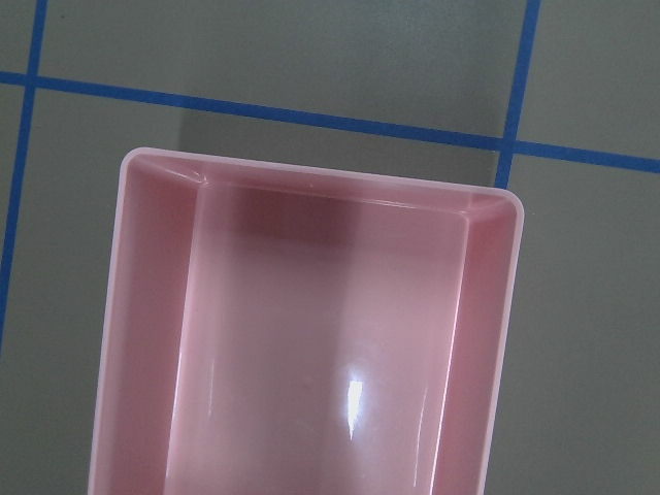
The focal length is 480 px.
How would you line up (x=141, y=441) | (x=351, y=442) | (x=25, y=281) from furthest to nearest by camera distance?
(x=25, y=281), (x=351, y=442), (x=141, y=441)

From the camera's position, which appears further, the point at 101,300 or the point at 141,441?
the point at 101,300

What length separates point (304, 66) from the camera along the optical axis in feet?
1.27

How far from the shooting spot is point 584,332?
1.230 ft

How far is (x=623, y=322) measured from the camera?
372 millimetres

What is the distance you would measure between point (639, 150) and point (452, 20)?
0.18 metres

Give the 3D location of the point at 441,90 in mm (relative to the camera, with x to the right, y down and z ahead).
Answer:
(88, -124, 379)

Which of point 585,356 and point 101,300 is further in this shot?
point 101,300

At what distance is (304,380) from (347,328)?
0.184ft

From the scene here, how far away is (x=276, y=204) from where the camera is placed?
392mm

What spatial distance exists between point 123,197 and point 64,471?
0.929 ft

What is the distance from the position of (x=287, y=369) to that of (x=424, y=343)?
115 millimetres

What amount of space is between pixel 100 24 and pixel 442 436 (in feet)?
1.47

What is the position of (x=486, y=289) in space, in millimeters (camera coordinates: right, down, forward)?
(105, 29, 322)

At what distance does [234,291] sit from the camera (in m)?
0.40

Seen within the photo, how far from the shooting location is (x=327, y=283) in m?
0.39

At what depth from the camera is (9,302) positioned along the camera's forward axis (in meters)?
0.42

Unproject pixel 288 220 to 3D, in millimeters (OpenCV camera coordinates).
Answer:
(-35, -21, 392)

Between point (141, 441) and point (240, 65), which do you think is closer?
point (141, 441)

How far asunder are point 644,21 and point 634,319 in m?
0.23

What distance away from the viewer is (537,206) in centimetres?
37.5

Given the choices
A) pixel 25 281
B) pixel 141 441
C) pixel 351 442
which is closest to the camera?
pixel 141 441

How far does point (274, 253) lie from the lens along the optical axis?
394mm
